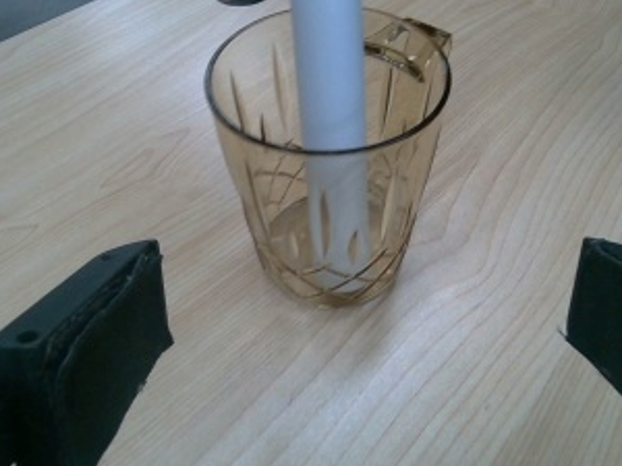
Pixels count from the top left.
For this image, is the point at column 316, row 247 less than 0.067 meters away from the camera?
No.
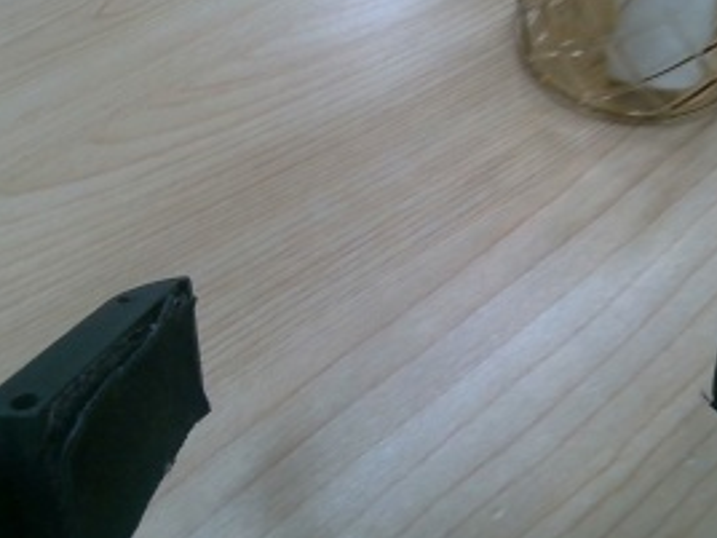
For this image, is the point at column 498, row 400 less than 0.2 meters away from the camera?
Yes.
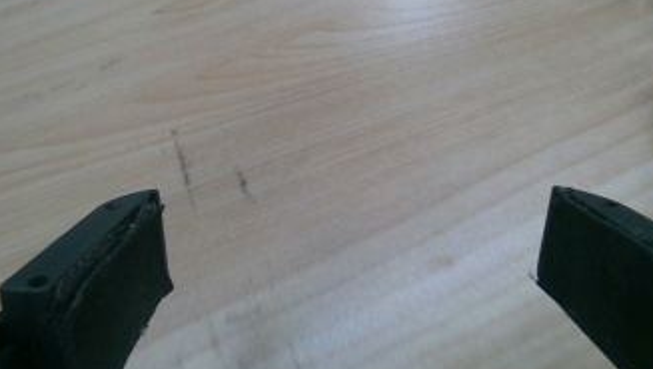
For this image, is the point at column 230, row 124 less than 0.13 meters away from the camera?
No.
